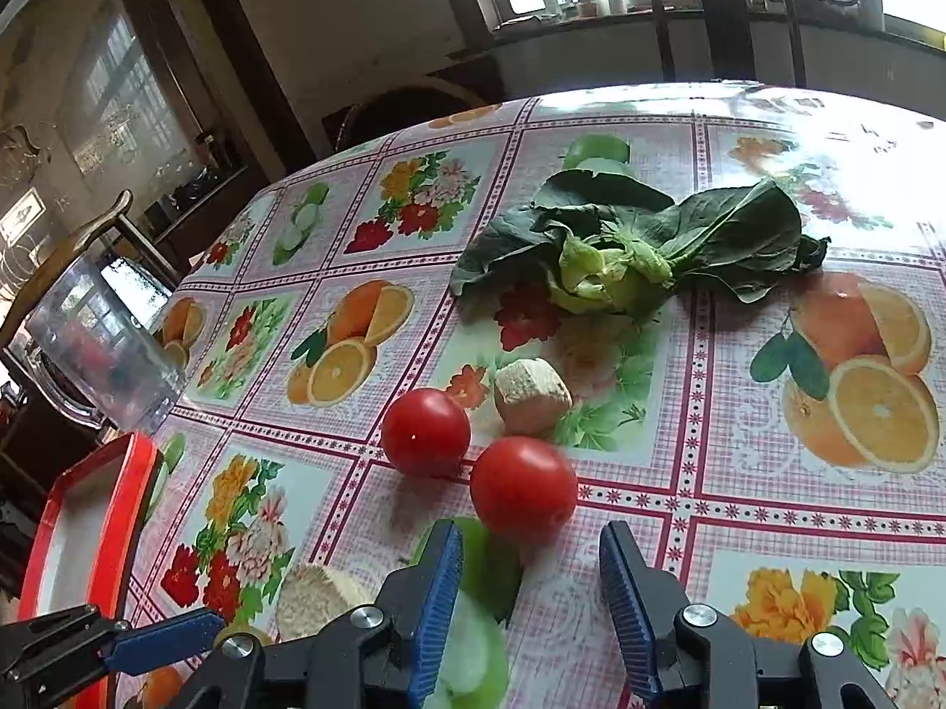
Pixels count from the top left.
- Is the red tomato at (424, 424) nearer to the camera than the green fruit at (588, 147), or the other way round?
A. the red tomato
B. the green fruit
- A.
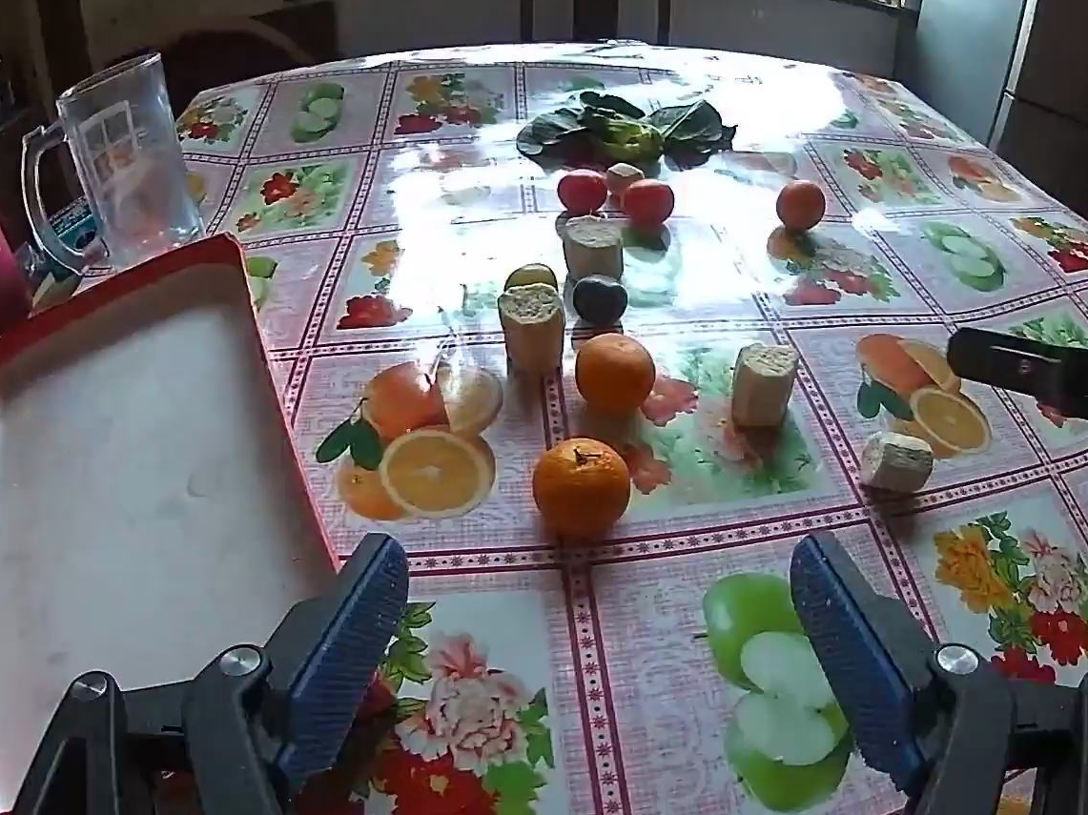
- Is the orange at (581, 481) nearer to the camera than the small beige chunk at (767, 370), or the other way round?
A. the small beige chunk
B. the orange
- B.
